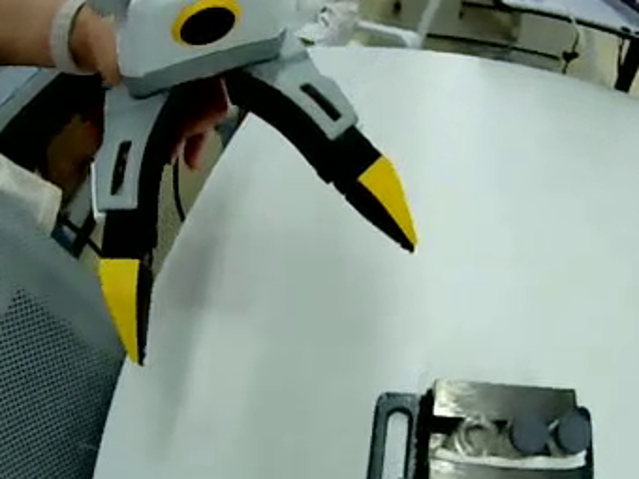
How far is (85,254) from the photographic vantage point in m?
1.329

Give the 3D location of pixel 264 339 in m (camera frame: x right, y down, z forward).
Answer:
(-0.037, 0.064, 0.254)

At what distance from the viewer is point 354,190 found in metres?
0.193

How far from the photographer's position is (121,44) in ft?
0.463

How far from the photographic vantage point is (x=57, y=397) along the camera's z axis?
227mm

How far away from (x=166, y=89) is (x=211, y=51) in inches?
1.26

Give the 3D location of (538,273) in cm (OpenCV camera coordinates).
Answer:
(16.1, 2.1, 26.4)

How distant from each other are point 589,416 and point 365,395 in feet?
0.466

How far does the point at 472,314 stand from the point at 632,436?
142 mm

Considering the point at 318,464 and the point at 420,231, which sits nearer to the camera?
the point at 318,464

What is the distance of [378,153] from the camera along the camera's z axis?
0.633 ft

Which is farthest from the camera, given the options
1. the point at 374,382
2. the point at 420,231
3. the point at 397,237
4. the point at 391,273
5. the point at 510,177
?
the point at 510,177

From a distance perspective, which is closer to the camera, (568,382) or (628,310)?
(568,382)

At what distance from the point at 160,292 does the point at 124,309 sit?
134 millimetres

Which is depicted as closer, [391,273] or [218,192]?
[391,273]

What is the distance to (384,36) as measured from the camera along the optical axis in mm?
1011

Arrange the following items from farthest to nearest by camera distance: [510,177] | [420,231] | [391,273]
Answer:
[510,177]
[420,231]
[391,273]

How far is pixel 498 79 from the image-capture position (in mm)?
465

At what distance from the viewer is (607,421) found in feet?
0.604

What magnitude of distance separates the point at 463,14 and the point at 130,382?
3450mm

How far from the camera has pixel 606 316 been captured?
0.233 meters

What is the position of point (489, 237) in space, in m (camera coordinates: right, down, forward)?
(0.130, -0.004, 0.289)

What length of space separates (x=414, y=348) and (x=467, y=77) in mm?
389
